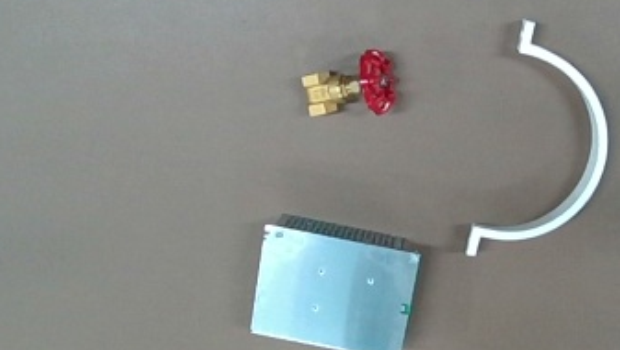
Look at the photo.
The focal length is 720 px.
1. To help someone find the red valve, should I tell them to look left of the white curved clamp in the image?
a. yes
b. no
a. yes
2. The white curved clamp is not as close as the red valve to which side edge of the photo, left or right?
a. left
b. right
a. left
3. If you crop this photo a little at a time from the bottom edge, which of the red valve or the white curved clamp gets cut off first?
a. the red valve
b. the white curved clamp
b. the white curved clamp
